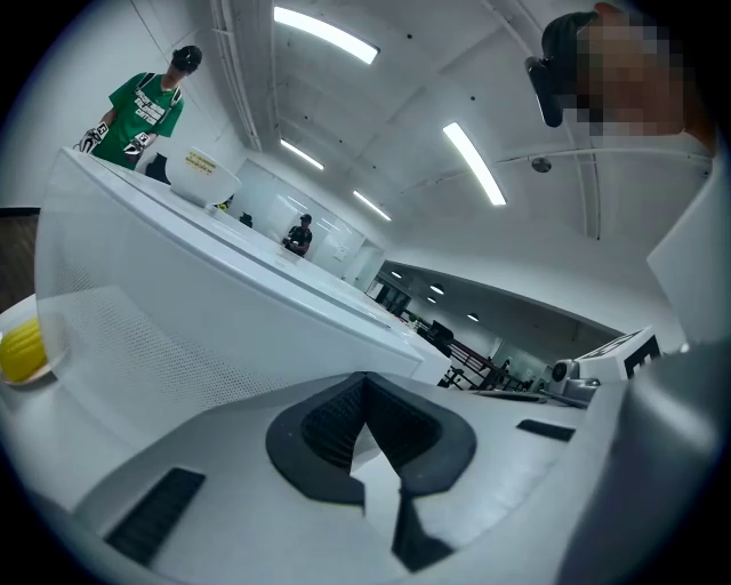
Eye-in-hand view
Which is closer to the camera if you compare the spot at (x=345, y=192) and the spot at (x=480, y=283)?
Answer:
spot at (x=480, y=283)
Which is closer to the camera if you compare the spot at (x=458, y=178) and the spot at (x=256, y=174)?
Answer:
spot at (x=458, y=178)
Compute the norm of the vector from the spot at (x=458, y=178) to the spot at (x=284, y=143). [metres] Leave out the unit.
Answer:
3.95
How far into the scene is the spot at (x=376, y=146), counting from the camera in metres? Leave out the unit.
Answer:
3.23
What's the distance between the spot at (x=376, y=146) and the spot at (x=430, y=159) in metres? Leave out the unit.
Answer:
1.26
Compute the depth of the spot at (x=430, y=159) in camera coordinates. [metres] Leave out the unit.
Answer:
2.84
